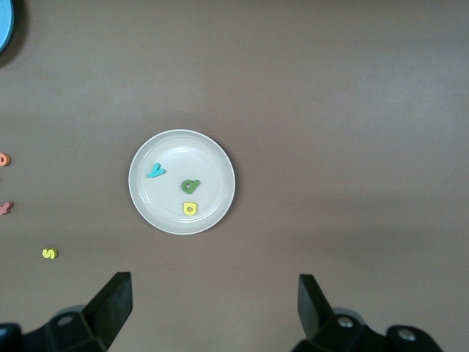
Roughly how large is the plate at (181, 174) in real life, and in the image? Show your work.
Physical size: about 19.7 cm
Opposite edges: (128, 182), (234, 182)
Size in pixels = 234 - 128 = 106 px
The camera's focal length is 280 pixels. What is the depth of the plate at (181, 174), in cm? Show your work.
Depth = focal length * physical size / size in pixels = 280 * 19.7 / 106 = 52.0 cm
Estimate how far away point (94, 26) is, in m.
0.509
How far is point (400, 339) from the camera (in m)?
0.093
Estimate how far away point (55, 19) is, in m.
0.508
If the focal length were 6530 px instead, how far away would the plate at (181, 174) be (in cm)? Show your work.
Depth = focal length * physical size / size in pixels = 6530 * 19.7 / 106 = 1213.6 cm
